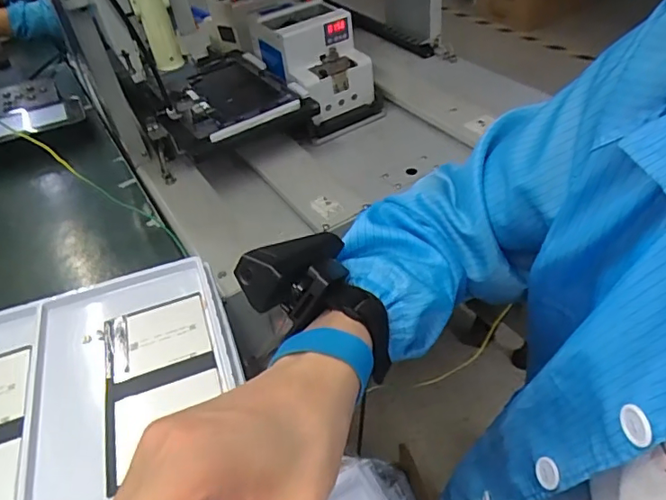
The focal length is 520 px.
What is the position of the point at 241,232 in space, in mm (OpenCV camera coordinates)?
(-124, -24, 710)

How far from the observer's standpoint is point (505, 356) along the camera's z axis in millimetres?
1301

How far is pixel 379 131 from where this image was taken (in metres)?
0.847

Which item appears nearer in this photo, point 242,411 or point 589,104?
point 242,411

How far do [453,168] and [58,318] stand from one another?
404 millimetres

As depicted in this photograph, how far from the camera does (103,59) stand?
0.801 metres

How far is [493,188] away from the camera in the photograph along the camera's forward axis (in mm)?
367

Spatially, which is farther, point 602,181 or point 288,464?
point 602,181

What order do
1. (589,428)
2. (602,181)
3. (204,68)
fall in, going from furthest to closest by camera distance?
(204,68), (589,428), (602,181)

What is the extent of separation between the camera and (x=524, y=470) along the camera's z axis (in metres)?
0.382

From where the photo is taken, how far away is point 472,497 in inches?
18.45

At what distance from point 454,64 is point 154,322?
2.601 feet

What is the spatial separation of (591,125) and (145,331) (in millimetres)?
408

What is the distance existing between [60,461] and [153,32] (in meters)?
0.499

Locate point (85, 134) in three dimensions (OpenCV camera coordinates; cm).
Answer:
(-41.0, -19.2, 85.8)

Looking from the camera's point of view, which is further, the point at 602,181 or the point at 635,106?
the point at 602,181

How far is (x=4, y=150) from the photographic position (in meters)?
0.816

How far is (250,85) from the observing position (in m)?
0.810

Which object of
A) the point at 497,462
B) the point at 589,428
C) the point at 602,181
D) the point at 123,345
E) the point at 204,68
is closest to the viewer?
the point at 602,181

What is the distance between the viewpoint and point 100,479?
1.267 feet

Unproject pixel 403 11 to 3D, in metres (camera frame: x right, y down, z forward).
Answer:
(0.151, -0.509, 1.079)

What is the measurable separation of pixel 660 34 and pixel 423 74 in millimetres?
829

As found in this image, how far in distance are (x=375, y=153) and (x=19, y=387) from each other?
55.7 centimetres
